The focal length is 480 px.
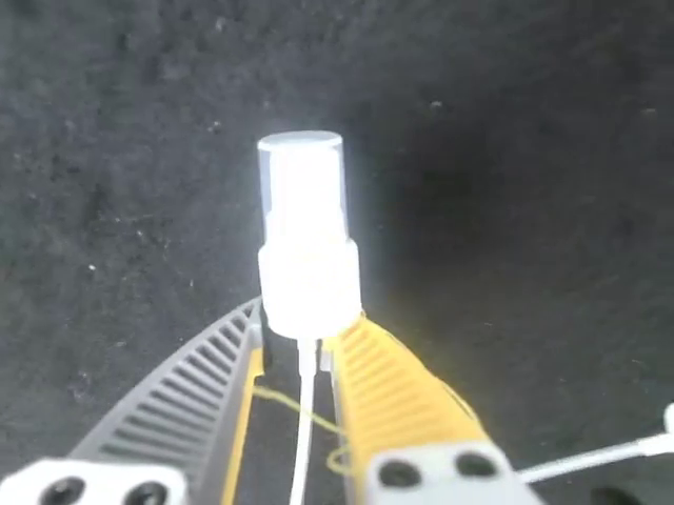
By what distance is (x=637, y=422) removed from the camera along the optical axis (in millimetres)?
166

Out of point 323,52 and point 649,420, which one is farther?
point 649,420

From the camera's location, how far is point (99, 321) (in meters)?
0.133

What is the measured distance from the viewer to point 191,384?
0.096 metres

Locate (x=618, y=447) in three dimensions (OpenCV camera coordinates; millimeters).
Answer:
(107, 73, 175)

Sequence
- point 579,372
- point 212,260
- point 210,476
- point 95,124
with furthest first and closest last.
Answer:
point 579,372 > point 212,260 > point 95,124 > point 210,476

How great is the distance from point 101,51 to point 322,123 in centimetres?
4.4

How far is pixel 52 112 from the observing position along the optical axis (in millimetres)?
98

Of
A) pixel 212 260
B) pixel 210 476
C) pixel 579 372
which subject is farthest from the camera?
pixel 579 372

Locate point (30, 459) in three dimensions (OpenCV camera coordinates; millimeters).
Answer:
(-107, 77, 173)

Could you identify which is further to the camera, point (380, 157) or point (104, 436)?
point (380, 157)

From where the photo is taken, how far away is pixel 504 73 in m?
0.095

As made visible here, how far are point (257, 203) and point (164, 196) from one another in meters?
0.021

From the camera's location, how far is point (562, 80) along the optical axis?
96 millimetres

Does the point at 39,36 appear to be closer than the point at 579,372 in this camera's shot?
Yes

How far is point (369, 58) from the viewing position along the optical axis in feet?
0.305

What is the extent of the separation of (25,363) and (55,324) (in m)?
0.022

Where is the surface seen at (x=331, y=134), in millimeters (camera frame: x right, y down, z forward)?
(1, -24, 101)

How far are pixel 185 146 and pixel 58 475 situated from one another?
6.4cm

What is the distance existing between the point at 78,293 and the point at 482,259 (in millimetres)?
106

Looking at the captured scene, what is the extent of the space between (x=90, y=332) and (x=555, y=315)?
13.1 cm

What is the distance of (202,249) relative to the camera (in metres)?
0.120

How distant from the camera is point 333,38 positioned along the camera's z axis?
9.0 centimetres
